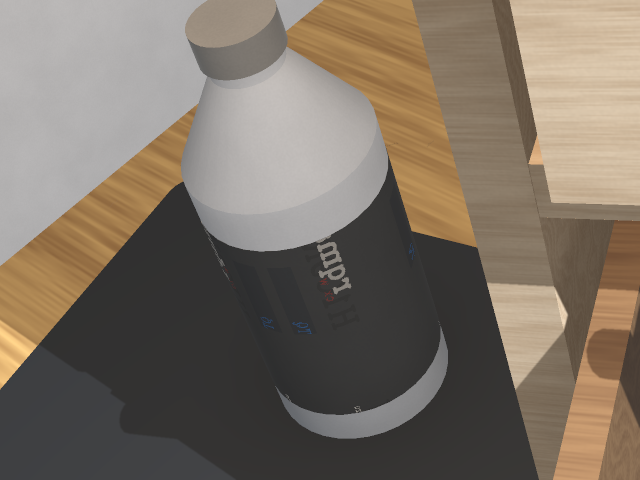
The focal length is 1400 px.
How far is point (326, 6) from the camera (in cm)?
74.4
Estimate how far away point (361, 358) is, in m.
0.500
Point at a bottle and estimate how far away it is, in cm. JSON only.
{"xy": [309, 227], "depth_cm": 45.4}
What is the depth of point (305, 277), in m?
0.469
